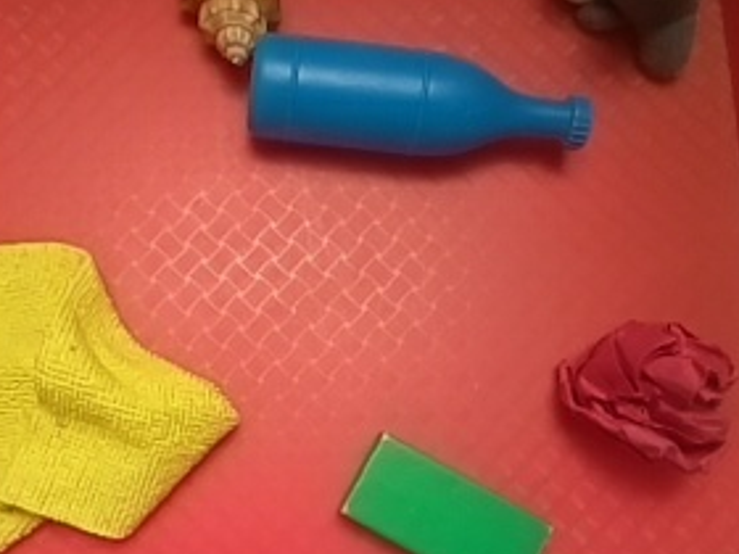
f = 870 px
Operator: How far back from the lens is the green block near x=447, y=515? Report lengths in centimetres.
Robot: approx. 27.9 centimetres
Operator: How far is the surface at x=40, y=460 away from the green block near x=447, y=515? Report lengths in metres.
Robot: approx. 0.133 metres
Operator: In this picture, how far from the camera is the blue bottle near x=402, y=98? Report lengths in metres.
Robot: approx. 0.291 metres
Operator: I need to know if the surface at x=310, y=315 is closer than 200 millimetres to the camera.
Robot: no
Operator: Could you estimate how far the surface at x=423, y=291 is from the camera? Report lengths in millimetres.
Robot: approx. 305 millimetres
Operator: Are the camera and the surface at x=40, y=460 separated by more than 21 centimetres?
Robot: yes
